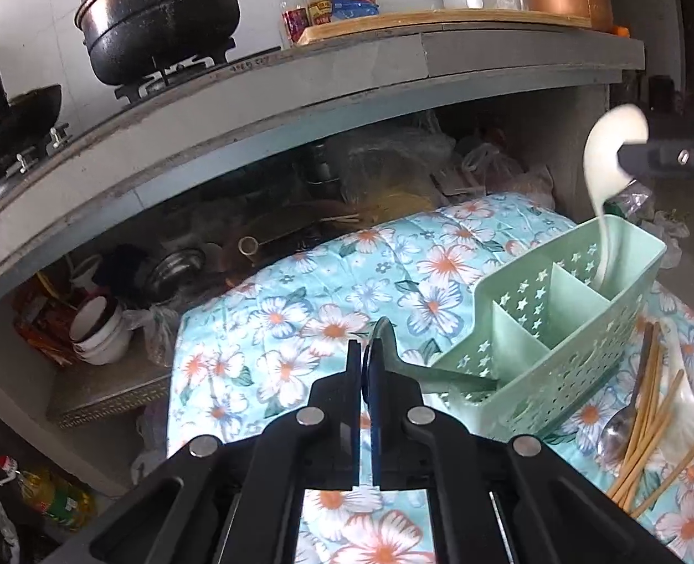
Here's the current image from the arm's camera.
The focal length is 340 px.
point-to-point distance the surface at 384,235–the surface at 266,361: 216 mm
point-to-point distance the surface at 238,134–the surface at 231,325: 223 mm
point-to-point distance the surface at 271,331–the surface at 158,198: 218 mm
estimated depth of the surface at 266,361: 338 mm
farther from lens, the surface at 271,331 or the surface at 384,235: The surface at 384,235
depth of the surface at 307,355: 328 mm
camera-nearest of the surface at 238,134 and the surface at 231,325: The surface at 238,134
